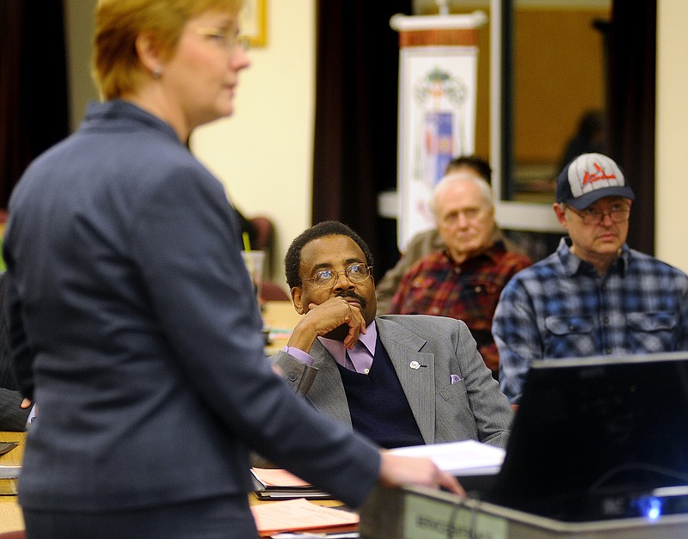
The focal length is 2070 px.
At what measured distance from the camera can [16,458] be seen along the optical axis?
4574mm

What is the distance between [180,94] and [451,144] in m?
8.68

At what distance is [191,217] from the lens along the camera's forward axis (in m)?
2.37

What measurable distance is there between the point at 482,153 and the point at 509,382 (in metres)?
6.48

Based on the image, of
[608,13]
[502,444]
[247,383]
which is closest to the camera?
[247,383]

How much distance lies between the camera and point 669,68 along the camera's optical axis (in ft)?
27.9

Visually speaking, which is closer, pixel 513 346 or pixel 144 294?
pixel 144 294

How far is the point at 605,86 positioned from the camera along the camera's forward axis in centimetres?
972

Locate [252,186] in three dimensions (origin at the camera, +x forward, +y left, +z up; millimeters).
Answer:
(14883, 660, 595)

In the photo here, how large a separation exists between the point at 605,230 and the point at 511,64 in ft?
18.5

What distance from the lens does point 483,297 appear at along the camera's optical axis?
7.84 metres

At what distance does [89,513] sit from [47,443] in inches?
4.5

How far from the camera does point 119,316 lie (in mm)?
2375

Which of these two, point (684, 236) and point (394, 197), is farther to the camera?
point (394, 197)

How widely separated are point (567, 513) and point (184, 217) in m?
0.80

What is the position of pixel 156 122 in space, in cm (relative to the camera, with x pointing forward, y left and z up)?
(251, 23, 18)

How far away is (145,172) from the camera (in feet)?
7.79

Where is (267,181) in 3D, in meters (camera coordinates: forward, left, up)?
(14.74, 0.54, 0.63)

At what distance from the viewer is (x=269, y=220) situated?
14.3m

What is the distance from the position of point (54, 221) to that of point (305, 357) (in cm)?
208

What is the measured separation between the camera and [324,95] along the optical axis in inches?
520

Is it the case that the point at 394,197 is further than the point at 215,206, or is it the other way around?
the point at 394,197

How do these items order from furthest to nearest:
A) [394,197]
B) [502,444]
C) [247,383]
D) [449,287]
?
[394,197]
[449,287]
[502,444]
[247,383]
